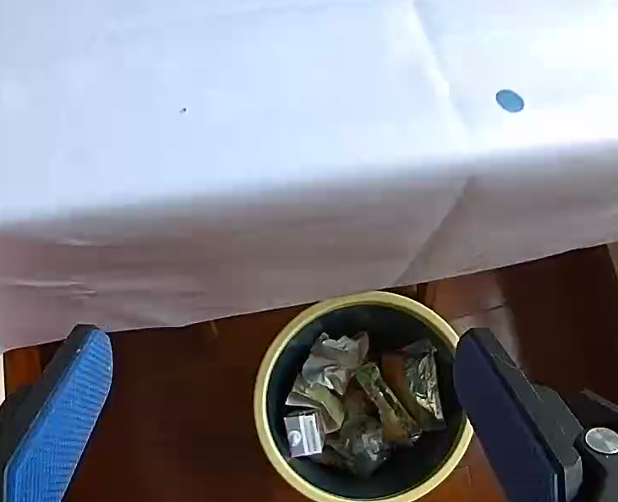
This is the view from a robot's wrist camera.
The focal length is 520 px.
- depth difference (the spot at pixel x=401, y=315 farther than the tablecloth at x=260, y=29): 0.420 meters
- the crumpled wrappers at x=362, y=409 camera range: 0.703 meters
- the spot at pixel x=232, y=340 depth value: 0.824 meters
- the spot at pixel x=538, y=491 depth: 0.077 meters
